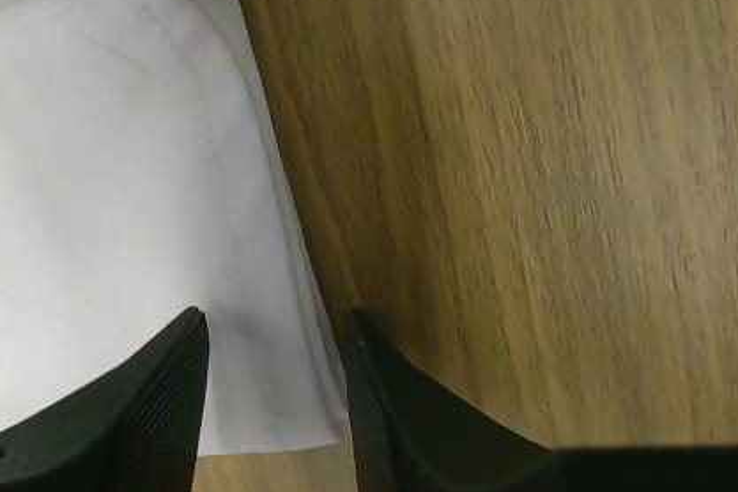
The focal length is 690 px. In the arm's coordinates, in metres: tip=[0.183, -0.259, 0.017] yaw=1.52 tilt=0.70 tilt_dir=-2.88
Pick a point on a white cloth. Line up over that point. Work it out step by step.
White cloth: at (4, 149)
Going straight down, the gripper lands at: (284, 302)
Error right in the image ≈ -0.068 m
Error up in the image ≈ 0.034 m
Image right, in the arm's axes = (cos(yaw), sin(yaw)) = (cos(1.52), sin(1.52)) = (0.051, 0.999)
Image up, in the arm's axes = (-sin(yaw), cos(yaw)) = (-0.999, 0.051)
Move = error right × image right + error up × image up = -0.068 × (0.051, 0.999) + 0.034 × (-0.999, 0.051) = (-0.037, -0.066) m
New position = tip + move = (0.183, -0.259) + (-0.037, -0.066) = (0.146, -0.325) m
Distance to move = √((-0.037)² + (-0.066)²) = 0.076 m
Lined up before the move (within 0.02 m)? 0.076 ≥ 0.02, so no
